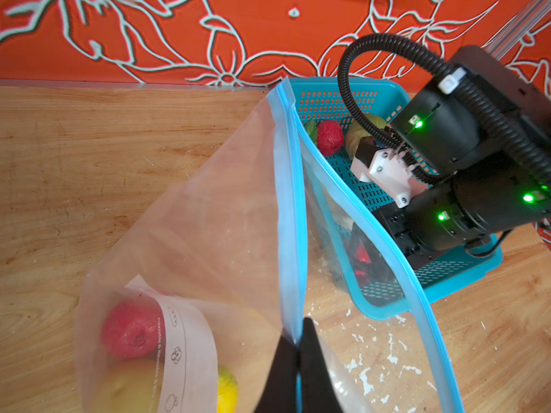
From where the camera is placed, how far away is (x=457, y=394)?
0.389 ft

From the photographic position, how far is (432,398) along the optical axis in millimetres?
319

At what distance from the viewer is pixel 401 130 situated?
0.17 meters

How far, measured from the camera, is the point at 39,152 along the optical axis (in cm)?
36.3

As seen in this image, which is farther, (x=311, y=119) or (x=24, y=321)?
(x=311, y=119)

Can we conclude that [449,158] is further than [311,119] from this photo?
No

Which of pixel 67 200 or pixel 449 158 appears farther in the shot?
pixel 67 200

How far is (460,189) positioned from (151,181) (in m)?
0.40

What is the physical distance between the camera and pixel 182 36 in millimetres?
414

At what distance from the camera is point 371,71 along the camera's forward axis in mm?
561

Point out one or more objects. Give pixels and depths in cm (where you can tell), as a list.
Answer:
- teal basket (461,282): 28.1 cm
- red fruit (132,329): 24.7 cm
- zip-top bag (211,232)
- green cabbage (352,138): 41.3 cm

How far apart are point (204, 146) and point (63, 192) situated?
7.82 inches

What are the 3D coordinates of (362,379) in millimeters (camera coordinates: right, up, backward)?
(121, -222, -315)

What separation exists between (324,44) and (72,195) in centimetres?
51.0

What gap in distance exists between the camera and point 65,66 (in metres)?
0.42

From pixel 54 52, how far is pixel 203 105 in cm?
23.0

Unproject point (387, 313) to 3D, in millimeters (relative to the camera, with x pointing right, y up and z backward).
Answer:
(125, -110, -249)

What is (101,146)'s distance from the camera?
1.262 ft
